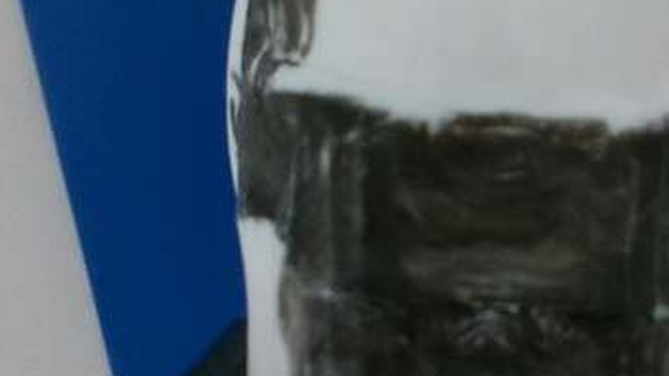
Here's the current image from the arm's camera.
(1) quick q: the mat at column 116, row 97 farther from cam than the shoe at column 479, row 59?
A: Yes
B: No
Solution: A
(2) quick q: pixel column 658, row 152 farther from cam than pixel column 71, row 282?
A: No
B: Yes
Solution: A
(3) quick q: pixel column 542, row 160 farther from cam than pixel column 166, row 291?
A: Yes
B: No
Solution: B
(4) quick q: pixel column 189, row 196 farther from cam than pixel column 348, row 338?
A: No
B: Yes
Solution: B
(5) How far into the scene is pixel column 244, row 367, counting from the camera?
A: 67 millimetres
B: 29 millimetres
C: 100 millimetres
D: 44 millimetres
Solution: C
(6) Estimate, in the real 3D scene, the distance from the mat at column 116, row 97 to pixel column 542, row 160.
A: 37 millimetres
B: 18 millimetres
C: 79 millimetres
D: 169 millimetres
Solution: C
